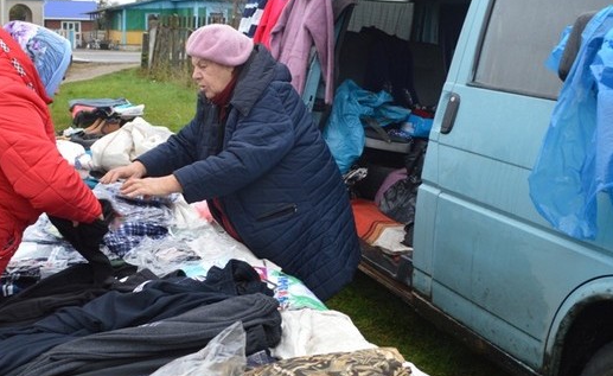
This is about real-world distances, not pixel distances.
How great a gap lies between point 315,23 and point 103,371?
324 cm

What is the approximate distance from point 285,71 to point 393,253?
130 cm

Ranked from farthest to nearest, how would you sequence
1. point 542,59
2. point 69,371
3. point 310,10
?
point 310,10
point 542,59
point 69,371

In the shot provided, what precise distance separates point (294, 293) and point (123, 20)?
53.0 meters

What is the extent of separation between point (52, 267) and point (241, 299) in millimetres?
1227

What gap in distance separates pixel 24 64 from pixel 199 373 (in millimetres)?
1480

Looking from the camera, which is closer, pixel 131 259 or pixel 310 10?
pixel 131 259

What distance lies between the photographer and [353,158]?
5.16 meters

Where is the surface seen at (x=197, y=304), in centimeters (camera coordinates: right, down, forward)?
(-40, 42, 274)

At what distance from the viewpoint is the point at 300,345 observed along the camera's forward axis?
102 inches

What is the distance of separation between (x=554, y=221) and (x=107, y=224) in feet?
6.13

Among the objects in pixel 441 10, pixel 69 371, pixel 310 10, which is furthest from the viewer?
pixel 441 10

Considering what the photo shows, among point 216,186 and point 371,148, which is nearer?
point 216,186

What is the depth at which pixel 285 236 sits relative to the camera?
3.61m

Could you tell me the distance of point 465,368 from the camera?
13.5 feet

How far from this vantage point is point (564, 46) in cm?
262

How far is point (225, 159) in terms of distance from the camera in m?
3.36

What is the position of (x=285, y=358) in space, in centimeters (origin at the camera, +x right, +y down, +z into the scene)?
(-7, 57, 251)

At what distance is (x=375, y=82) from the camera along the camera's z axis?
19.9 ft

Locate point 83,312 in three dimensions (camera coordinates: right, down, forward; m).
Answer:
(-0.81, 0.45, 2.72)

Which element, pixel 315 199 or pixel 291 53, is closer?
pixel 315 199

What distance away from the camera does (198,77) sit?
3.52m

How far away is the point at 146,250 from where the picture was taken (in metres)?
3.79
